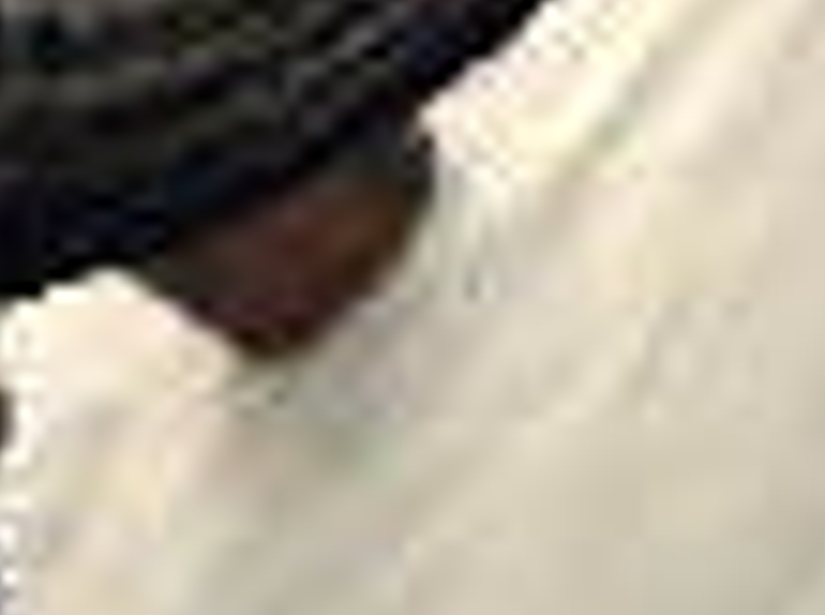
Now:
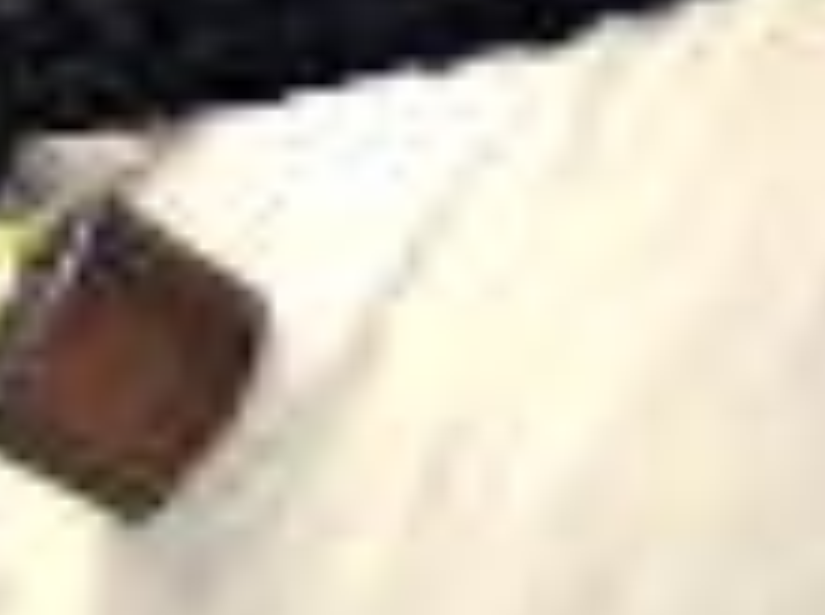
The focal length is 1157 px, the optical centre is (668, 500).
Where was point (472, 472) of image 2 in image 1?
[688, 353]
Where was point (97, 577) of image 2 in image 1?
[222, 420]
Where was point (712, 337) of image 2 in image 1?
out of view
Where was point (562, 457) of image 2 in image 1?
[803, 349]
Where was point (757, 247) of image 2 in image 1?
out of view
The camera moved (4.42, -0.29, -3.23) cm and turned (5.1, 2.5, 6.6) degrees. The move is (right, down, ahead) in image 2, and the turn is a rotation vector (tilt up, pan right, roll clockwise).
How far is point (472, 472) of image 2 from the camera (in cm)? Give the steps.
In image 1: (688, 353)
Lens distortion: small
Corrected for the turn = (688, 353) rotated by (-5.1, -2.5, -6.6) degrees = (627, 458)
Shift in x = 627 - 472 = 155 px
Pixels from centre = 627 - 668 = -41 px
Depth = (focal length * move right - pixels from centre * move ahead) / shift = (1157 * 4.42 - (-41) * (-3.23)) / 155 = (5113.94 - 132.43) / 155 = 4981.51 / 155 = 32.1 cm
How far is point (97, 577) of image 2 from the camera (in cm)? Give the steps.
In image 1: (222, 420)
Lens distortion: too large to triangulate
Depth ~ 44.0 cm
